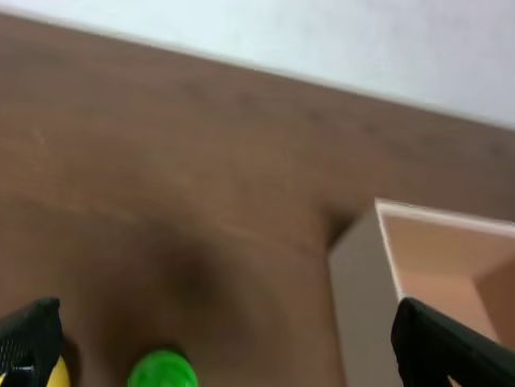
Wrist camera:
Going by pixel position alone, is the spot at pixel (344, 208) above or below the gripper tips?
Above
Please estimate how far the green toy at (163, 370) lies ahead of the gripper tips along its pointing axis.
Approximately 0.104 m
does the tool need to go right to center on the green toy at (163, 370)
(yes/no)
No
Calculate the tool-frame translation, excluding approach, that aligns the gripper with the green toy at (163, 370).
Left: 0.043 m; down: 0.159 m
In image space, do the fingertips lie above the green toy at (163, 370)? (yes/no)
Yes
